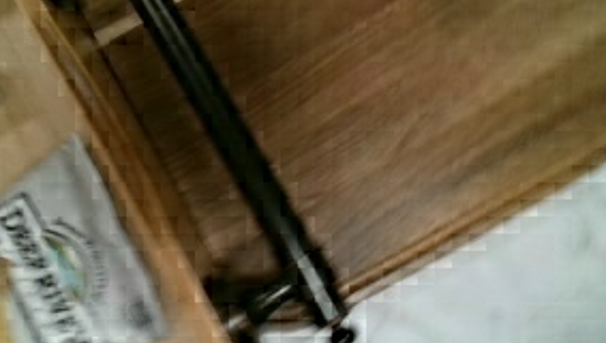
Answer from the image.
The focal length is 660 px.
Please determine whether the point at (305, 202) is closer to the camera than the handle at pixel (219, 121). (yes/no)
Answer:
No.
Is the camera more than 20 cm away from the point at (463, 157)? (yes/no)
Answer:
Yes.
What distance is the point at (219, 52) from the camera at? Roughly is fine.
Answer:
Roughly 42 cm.
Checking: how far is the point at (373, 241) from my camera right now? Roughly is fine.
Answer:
41 cm.
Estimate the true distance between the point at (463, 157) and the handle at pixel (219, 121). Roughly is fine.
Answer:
They're about 16 cm apart.
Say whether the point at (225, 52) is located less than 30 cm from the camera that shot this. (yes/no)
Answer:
No.
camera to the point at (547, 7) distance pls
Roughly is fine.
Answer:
42 cm from the camera.
